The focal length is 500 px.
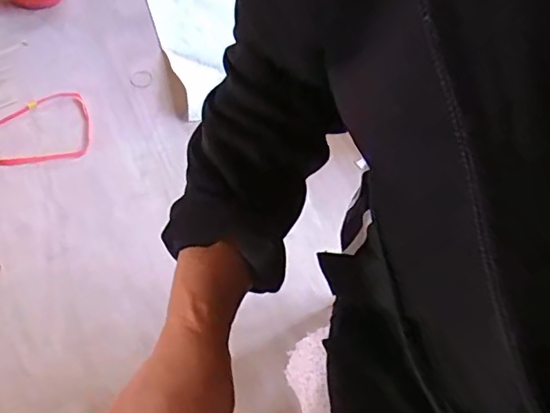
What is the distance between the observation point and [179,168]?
2.865 ft

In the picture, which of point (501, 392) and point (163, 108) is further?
point (163, 108)

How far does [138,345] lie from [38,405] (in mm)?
156

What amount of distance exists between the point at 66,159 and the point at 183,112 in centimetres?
24.8

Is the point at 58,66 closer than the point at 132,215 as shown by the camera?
No

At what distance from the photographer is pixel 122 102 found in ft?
3.171

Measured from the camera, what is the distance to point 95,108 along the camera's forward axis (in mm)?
947

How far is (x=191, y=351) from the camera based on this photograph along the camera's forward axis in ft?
0.891

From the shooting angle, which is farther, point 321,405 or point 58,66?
point 58,66

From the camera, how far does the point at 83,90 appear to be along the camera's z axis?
3.173ft

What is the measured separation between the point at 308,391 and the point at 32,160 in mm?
644

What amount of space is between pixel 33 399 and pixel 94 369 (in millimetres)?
89

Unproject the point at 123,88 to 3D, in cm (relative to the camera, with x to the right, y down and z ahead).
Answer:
(-31.6, -24.5, 99.3)

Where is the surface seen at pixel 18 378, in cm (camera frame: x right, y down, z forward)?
(-36.3, 24.5, 65.1)

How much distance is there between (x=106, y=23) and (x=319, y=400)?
3.145 feet

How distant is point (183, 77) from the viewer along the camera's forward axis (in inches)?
40.83

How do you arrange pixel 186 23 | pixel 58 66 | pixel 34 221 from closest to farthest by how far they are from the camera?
pixel 34 221, pixel 58 66, pixel 186 23

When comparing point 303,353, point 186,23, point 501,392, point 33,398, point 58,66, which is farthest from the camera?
point 186,23

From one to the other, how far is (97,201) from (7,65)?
417 mm

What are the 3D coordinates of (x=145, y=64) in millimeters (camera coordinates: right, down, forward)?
(-280, -304, 1036)

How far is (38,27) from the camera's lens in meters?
1.043

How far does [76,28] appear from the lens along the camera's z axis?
3.497 ft

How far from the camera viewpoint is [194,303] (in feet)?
0.936
